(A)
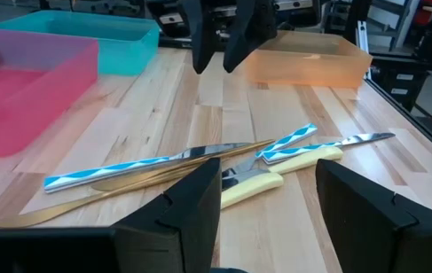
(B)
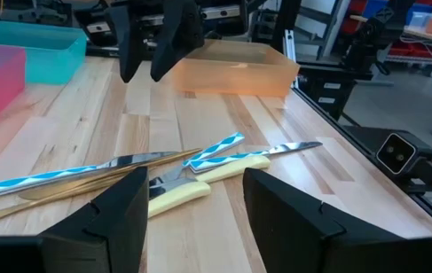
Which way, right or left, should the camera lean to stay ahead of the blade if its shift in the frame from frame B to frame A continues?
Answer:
right
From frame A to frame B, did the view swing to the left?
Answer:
no
